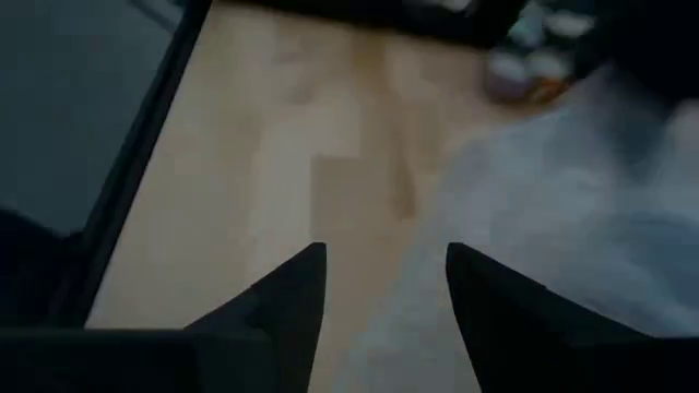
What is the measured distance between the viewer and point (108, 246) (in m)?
0.215

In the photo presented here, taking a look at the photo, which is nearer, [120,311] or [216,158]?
[120,311]

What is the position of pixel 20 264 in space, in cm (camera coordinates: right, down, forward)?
(-18.6, 3.7, 19.6)

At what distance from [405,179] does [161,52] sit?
0.278 meters

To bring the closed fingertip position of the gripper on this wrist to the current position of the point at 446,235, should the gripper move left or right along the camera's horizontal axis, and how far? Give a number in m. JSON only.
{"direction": "right", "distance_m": 0.066}

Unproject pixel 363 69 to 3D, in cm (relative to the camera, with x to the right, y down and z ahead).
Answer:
(1.4, -15.4, 42.1)

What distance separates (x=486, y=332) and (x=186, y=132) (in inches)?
11.13

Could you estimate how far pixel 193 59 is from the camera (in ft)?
1.182

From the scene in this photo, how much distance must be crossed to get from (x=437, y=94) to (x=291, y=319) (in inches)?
15.77

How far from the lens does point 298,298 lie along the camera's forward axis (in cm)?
7.1

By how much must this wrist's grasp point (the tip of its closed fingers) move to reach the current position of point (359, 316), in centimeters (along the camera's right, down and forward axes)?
(-0.5, 5.7, 11.6)

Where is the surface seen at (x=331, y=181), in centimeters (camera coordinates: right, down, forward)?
(-1.7, -1.4, 29.4)

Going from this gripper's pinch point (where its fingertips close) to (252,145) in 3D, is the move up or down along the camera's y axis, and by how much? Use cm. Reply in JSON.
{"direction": "up", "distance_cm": 6.3}

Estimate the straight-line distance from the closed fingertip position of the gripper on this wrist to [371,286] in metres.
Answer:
0.138

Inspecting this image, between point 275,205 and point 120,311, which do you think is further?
point 275,205

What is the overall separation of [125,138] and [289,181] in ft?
0.436

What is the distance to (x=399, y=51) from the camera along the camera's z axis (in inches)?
18.26

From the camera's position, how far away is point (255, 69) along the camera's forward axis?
0.372 m

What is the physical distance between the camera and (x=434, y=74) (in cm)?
44.7

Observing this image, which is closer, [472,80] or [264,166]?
[264,166]

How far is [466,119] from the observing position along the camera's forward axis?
0.401 meters

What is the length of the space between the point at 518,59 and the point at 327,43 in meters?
0.226

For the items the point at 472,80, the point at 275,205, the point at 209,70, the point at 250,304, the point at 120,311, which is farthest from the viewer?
the point at 472,80

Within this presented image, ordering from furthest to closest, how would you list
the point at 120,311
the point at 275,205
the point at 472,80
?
the point at 472,80 > the point at 275,205 > the point at 120,311

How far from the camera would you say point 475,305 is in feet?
0.277

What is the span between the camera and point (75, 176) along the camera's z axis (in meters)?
0.241

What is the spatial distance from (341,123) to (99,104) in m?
0.207
